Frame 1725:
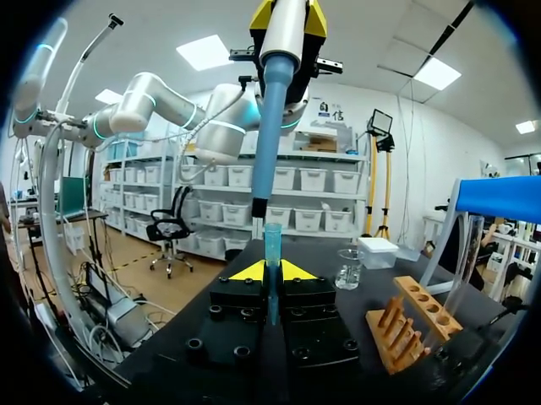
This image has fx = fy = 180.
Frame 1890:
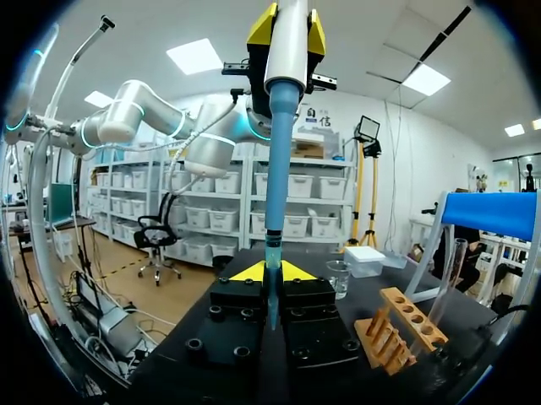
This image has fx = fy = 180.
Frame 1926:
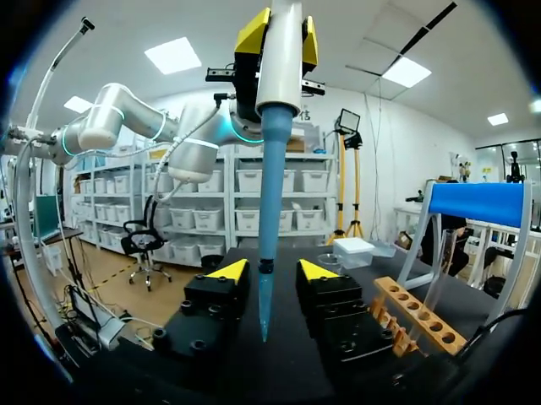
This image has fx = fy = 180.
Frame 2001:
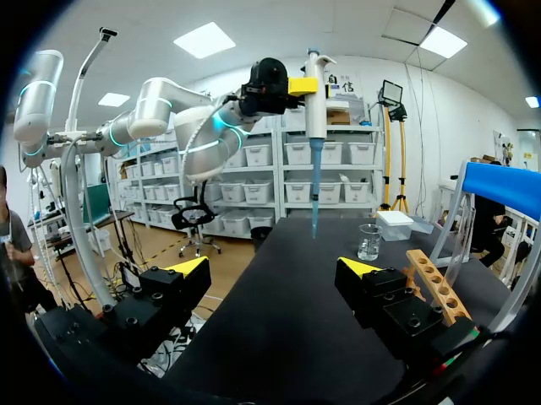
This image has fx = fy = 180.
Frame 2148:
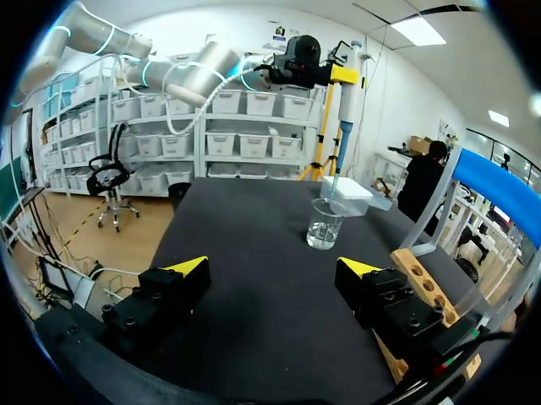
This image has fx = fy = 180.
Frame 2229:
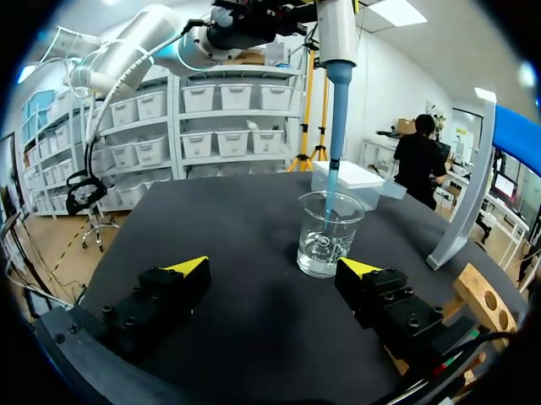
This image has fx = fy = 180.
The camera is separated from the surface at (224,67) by 1.17 m.
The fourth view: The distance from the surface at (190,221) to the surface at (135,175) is 2.16 m.
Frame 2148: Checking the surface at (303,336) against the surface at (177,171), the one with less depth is the surface at (303,336).
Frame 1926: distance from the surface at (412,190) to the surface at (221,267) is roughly 3.20 m
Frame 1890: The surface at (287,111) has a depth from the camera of 0.08 m.
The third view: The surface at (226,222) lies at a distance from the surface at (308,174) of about 1.01 m.
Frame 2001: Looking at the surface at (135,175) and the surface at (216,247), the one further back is the surface at (135,175).
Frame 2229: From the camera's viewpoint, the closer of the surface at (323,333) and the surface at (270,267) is the surface at (323,333).
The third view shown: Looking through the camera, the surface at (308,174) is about 1.84 m away.
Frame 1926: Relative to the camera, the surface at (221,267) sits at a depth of 0.53 m.
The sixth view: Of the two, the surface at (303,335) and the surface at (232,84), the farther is the surface at (232,84).
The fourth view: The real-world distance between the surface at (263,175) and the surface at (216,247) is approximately 1.10 m.
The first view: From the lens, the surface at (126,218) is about 2.34 m away.
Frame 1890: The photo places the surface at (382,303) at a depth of 0.31 m.
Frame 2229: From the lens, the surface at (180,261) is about 0.19 m away.
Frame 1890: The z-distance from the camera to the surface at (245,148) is 1.88 m.
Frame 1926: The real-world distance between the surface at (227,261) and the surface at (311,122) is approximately 2.29 m.
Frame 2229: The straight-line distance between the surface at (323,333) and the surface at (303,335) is 0.02 m.
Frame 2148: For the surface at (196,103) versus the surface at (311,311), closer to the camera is the surface at (311,311).
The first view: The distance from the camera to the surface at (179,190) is 1.84 m.
